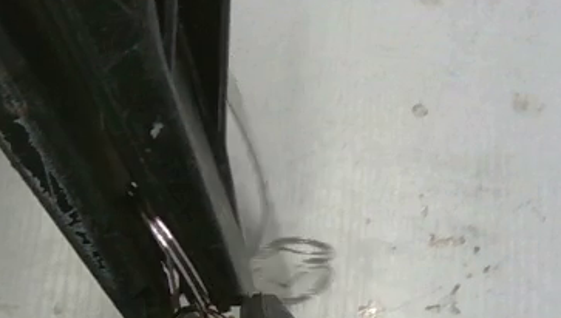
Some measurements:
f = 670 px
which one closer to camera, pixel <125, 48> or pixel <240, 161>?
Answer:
pixel <125, 48>
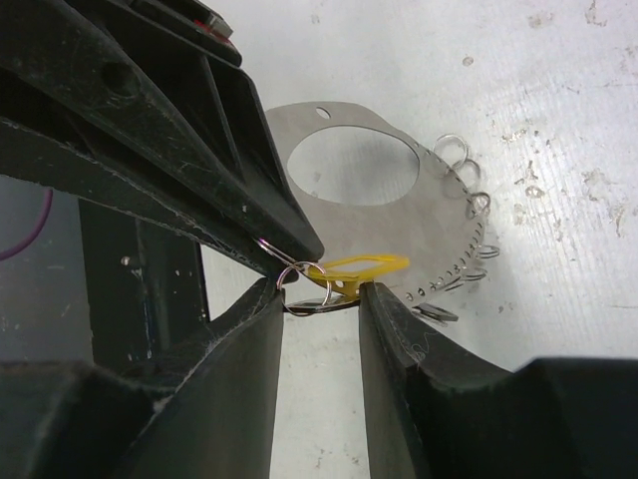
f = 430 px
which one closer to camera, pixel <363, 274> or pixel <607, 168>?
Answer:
pixel <363, 274>
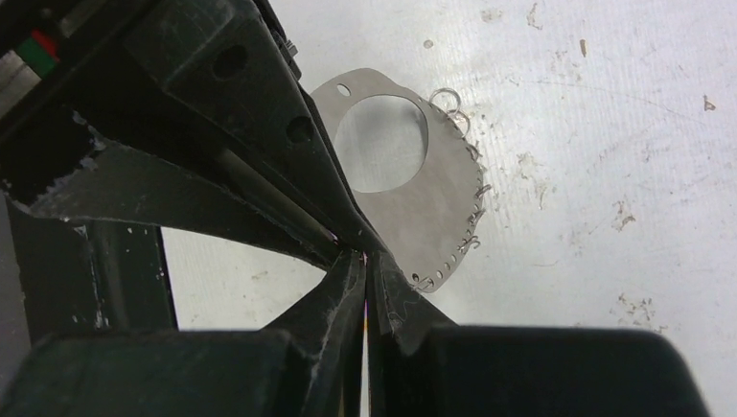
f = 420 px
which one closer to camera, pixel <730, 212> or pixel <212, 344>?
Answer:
pixel <212, 344>
